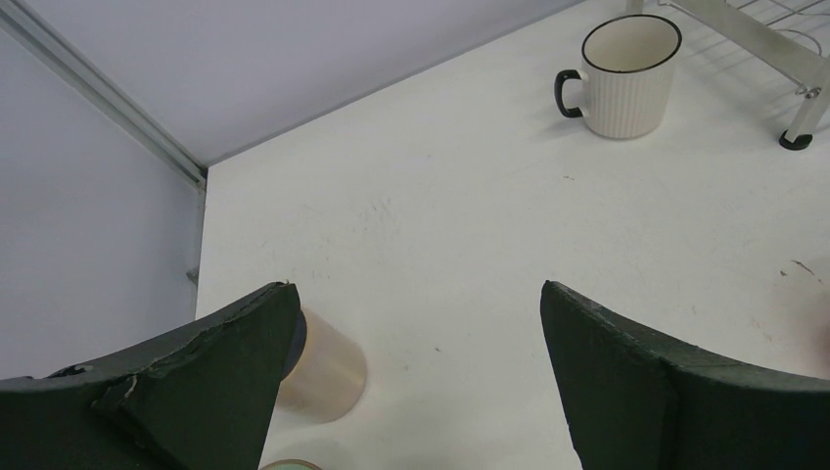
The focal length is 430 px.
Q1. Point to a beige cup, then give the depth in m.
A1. (327, 366), 0.366 metres

